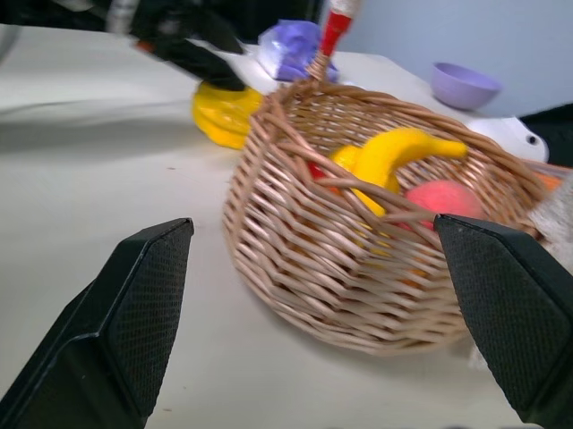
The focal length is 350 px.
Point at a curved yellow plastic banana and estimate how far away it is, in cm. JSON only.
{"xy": [221, 112], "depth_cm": 35.2}
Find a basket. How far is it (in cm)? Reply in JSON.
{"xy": [361, 281], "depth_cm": 17.9}
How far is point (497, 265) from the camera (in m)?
0.07
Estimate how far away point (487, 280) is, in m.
0.08
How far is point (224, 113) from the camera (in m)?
0.35
